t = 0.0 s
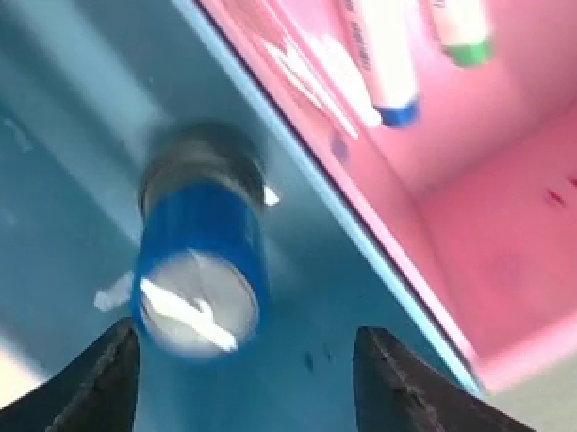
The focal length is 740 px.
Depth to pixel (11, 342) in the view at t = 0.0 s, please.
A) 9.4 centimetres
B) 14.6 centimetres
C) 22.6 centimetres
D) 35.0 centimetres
B) 14.6 centimetres
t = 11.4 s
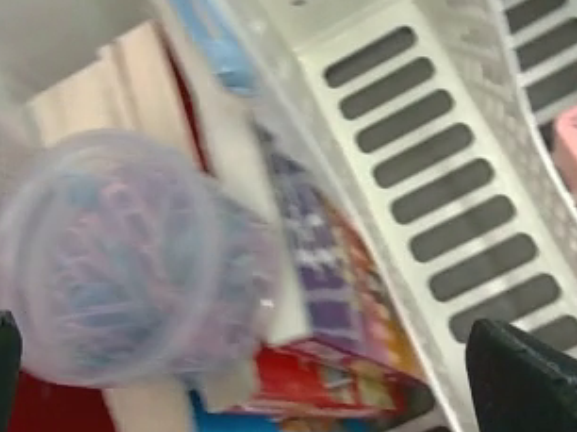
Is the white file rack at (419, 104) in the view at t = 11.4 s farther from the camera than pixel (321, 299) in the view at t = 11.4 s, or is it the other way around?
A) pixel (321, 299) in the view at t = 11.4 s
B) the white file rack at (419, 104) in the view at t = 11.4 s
B) the white file rack at (419, 104) in the view at t = 11.4 s
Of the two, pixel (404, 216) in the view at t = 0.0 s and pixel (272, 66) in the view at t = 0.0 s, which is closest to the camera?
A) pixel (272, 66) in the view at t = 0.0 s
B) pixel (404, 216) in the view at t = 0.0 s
A) pixel (272, 66) in the view at t = 0.0 s
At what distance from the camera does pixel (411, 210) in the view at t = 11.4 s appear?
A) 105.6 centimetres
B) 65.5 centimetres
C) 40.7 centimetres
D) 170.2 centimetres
C) 40.7 centimetres
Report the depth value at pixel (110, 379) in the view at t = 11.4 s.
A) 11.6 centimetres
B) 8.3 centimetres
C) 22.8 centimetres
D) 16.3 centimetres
D) 16.3 centimetres
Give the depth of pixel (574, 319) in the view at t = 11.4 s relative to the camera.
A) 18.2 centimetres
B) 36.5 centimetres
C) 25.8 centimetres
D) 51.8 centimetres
B) 36.5 centimetres
